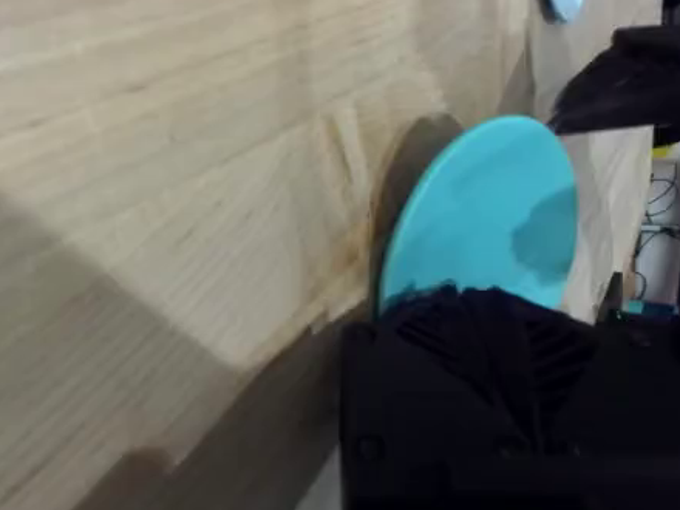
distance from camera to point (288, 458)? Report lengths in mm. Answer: Maybe 153 millimeters.
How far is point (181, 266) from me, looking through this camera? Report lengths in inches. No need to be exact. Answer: Around 5 inches.
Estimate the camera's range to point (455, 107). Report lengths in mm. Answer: Roughly 230 millimeters from the viewpoint.
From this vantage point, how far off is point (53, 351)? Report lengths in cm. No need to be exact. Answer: Approximately 9 centimeters.
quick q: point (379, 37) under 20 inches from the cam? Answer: Yes
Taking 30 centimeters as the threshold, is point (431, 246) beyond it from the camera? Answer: No
